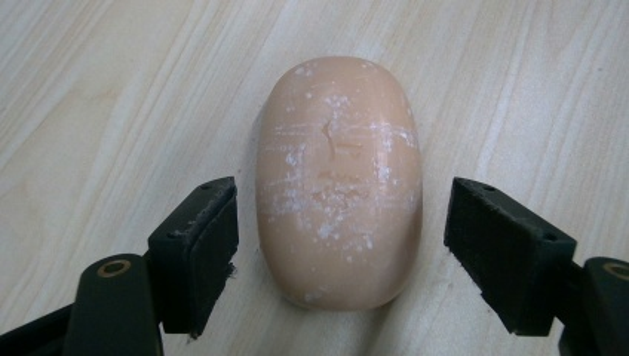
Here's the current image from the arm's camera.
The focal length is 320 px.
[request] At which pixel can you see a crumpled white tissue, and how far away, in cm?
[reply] I'd need a view that shows the crumpled white tissue, and this one doesn't.
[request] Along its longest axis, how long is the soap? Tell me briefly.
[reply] About 8.8cm.
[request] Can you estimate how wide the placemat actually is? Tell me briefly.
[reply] I can't find the placemat in this picture.
